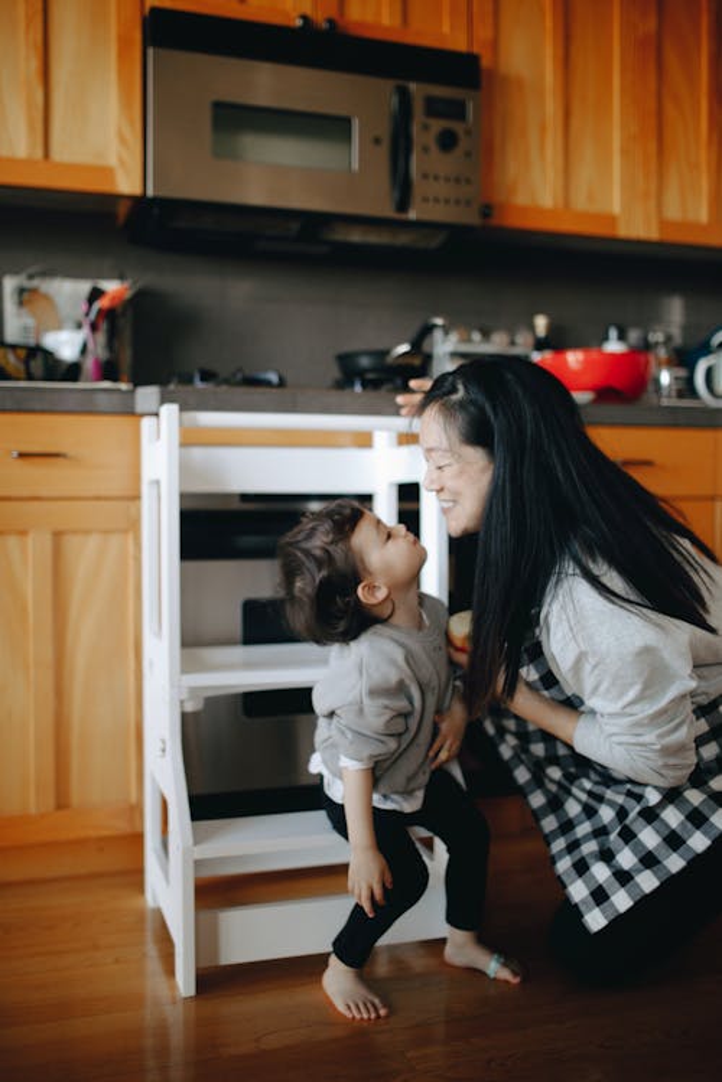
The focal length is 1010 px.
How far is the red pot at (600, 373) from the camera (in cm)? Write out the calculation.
Opposite edges: (536, 363), (651, 367)
Physical size ≈ 27.1 cm
Apparent size = √((651 − 536)² + (367 − 363)²) = 115 px
Depth = focal length × physical size / apparent size = 1010 × 27.1 / 115 = 238.0 cm
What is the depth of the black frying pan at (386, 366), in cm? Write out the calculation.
Opposite edges: (336, 364), (427, 363)
Physical size ≈ 20.9 cm
Apparent size = √((427 − 336)² + (364 − 363)²) = 91 px
Depth = focal length × physical size / apparent size = 1010 × 20.9 / 91 = 232.0 cm
